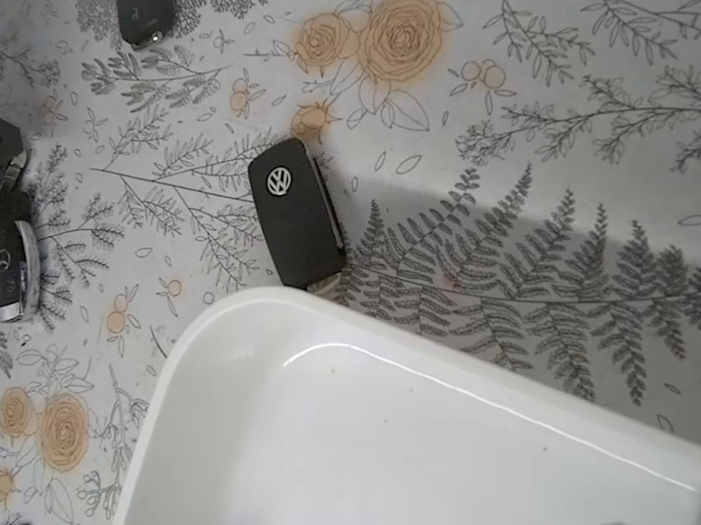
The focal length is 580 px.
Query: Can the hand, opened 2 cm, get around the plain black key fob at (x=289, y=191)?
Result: No.
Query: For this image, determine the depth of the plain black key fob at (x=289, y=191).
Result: I'd say 26.1 cm.
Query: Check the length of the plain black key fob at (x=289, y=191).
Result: around 6.3 cm
